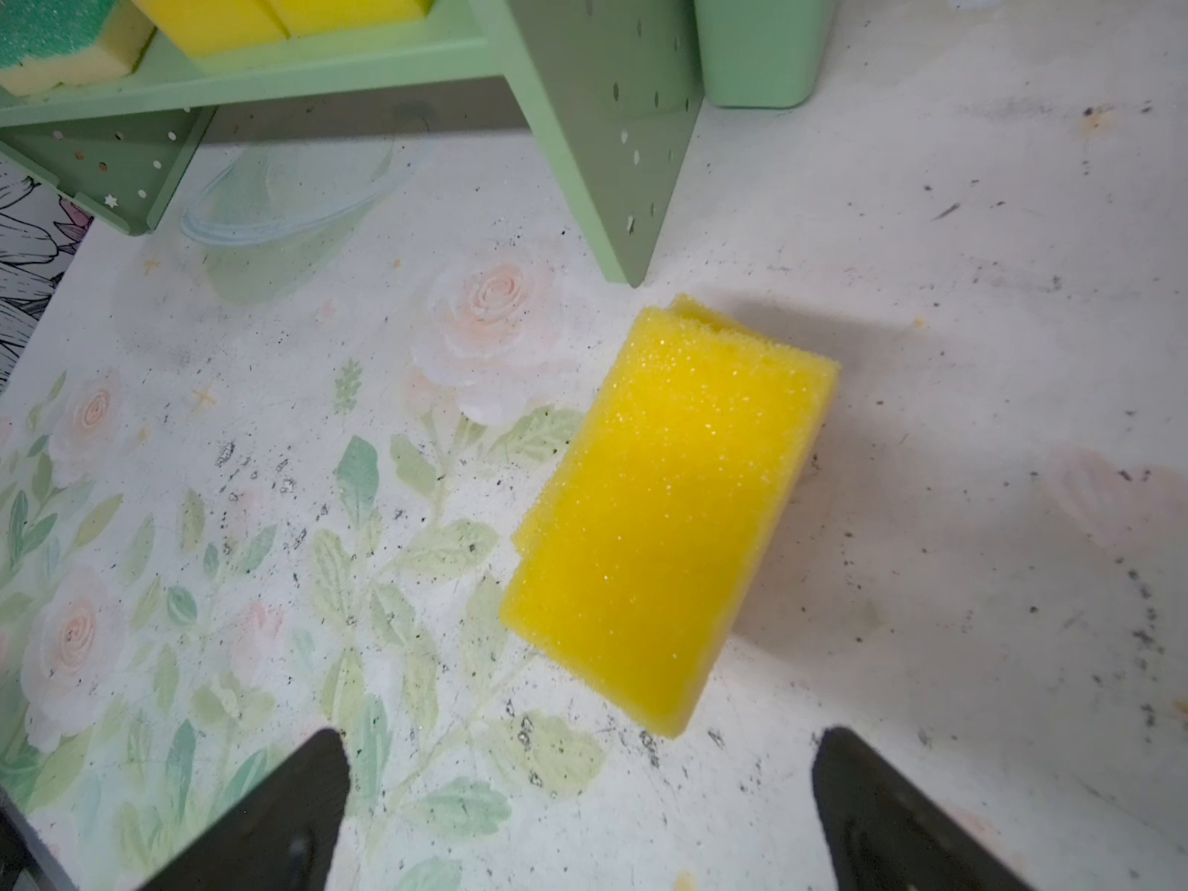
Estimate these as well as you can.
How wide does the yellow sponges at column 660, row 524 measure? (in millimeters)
71 millimeters.
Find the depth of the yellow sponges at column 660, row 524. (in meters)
0.156 meters.
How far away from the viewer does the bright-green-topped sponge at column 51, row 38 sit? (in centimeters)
24.4 centimeters.
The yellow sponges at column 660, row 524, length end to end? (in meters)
0.117 meters.
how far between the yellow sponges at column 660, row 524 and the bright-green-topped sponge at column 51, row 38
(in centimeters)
36.6 centimeters.
